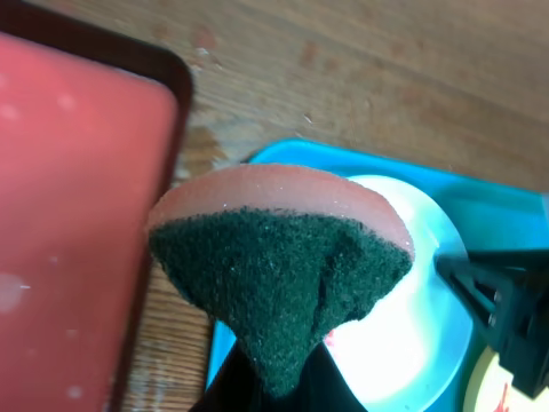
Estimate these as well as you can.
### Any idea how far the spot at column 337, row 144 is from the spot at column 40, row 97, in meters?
approximately 0.212 meters

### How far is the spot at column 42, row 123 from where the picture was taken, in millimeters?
approximately 234 millimeters

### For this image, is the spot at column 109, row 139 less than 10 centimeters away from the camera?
no

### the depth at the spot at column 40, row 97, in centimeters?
approximately 23.4 centimeters

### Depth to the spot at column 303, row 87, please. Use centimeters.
approximately 29.9 centimeters

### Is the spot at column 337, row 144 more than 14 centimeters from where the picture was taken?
yes

